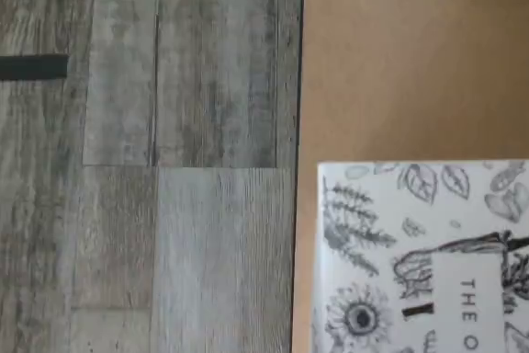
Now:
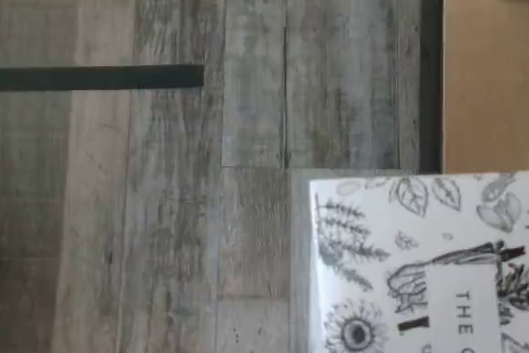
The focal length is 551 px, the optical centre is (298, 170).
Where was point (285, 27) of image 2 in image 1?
[157, 14]
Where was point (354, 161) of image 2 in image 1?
[229, 159]
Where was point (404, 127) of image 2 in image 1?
[283, 123]
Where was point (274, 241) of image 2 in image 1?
[137, 246]
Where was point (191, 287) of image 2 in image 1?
[44, 296]
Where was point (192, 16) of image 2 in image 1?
[58, 2]
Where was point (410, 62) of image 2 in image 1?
[291, 53]
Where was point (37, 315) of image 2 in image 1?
out of view
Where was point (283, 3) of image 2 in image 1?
out of view
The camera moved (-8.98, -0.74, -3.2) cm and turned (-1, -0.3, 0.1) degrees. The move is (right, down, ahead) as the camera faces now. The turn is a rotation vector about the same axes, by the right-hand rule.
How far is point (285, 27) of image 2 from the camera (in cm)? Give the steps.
Same point in image 1: (157, 14)
Lens distortion: small
With the camera's turn undone = (157, 14) rotated by (1, 0.3, -0.1) degrees = (159, 4)
Parallax in x = 159 - 285 = -126 px
Pixels from centre = 159 - 298 = -139 px
Depth = (focal length * move right - pixels from centre * move ahead) / parallax = (551 * (-8.98) - (-139) * (-3.2)) / (-126) = (-4947.98 - 444.8) / (-126) = -5392.78 / (-126) = 42.8 cm
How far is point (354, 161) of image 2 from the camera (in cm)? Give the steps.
Same point in image 1: (229, 159)
Lens distortion: small
With the camera's turn undone = (229, 159) rotated by (1, 0.3, -0.1) degrees = (232, 150)
Parallax in x = 232 - 354 = -122 px
Pixels from centre = 232 - 298 = -66 px
Depth = (focal length * move right - pixels from centre * move ahead) / parallax = (551 * (-8.98) - (-66) * (-3.2)) / (-122) = (-4947.98 - 211.2) / (-122) = -5159.18 / (-122) = 42.3 cm
